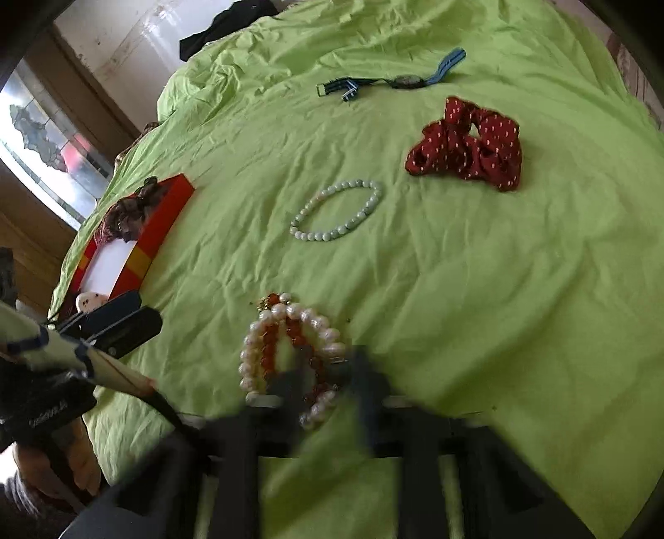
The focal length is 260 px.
I want to know how far the red-rimmed tray @ (161, 224) is from the camera. Reply in plain English. Answer: Measured from the camera, the red-rimmed tray @ (161, 224) is 0.240m away.
Which has the lower depth value, the blue-strapped watch @ (407, 80) or point (345, 176)? Reply in plain English. Answer: Between the blue-strapped watch @ (407, 80) and point (345, 176), the one that comes first in depth is point (345, 176).
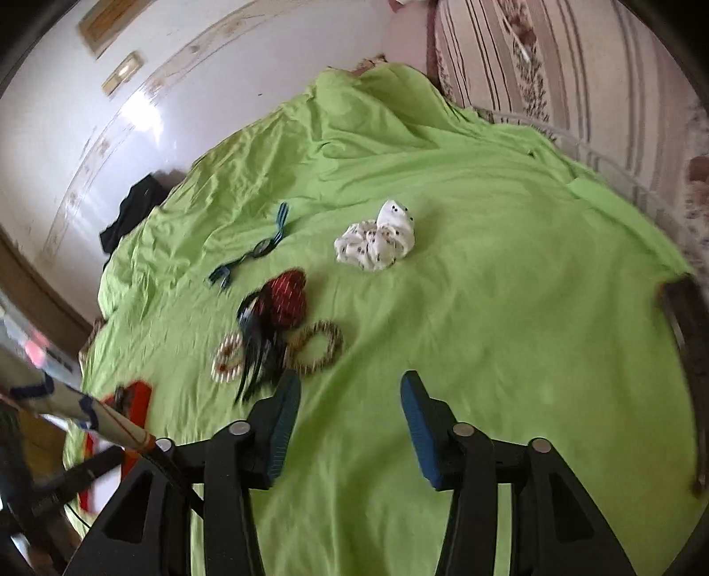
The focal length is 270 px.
I want to know how far the white scrunchie @ (377, 246) is from the camera. Reply in plain English. Answer: Measured from the camera, the white scrunchie @ (377, 246) is 0.254m away.
Which has the lower depth value, point (250, 272) or point (183, 254)? Reply in plain English. Answer: Between point (250, 272) and point (183, 254), the one that comes first in depth is point (250, 272).
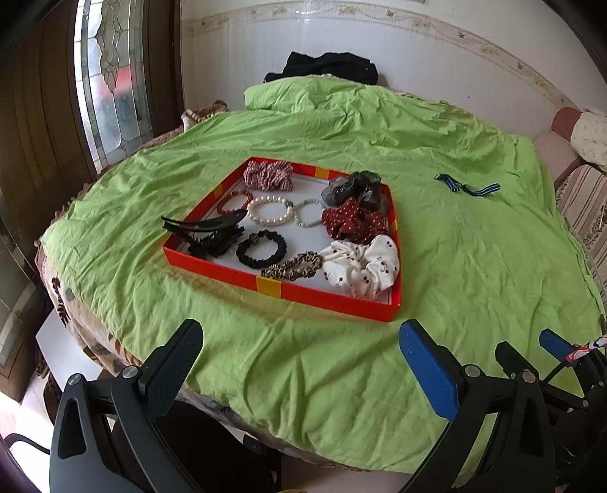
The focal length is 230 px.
I want to know how far the red tray @ (280, 286) is from the camera. Reply in plain English. Answer: Measured from the camera, the red tray @ (280, 286) is 0.215m away.
Which has the lower depth value, point (429, 175) or point (247, 57)? Reply in plain English. Answer: Between point (429, 175) and point (247, 57), the one that comes first in depth is point (429, 175).
